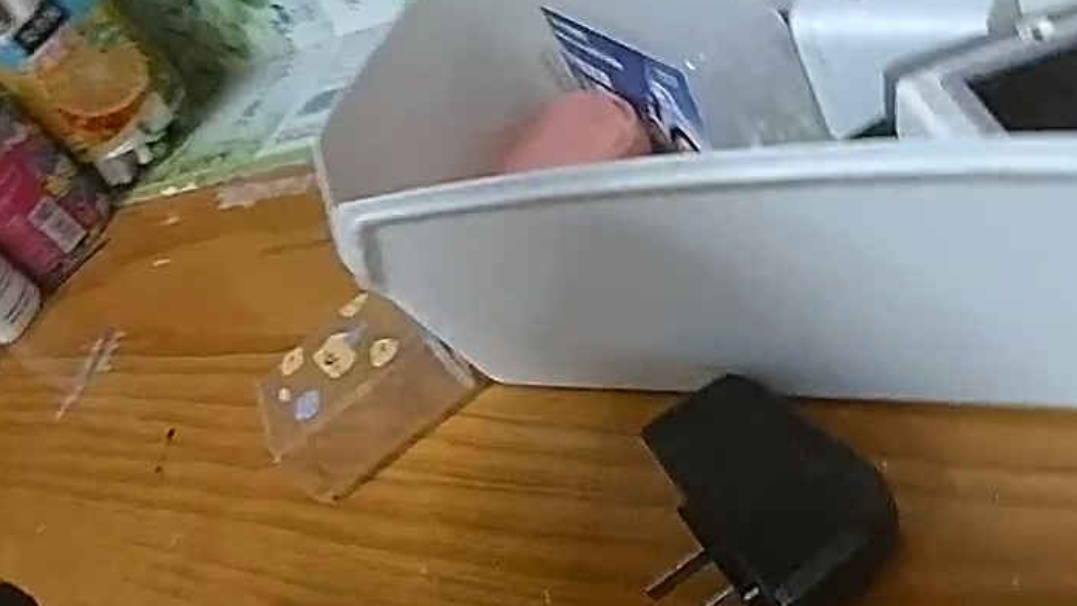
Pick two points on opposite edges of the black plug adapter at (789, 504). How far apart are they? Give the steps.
Actual size ≈ 4.5 cm
Edges: (681, 508), (894, 501)
Size in pixels = √((894 − 681)² + (508 − 501)²) = 213 px
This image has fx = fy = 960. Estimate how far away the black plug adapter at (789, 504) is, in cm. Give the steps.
Distance = focal length × actual size / size in pixels = 960 × 4.5 / 213 = 20.3 cm
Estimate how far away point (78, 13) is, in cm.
43.7
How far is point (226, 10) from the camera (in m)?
0.50
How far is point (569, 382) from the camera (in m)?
0.26
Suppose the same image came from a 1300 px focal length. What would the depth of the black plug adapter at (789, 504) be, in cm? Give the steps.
Distance = focal length × actual size / size in pixels = 1300 × 4.5 / 213 = 27.5 cm
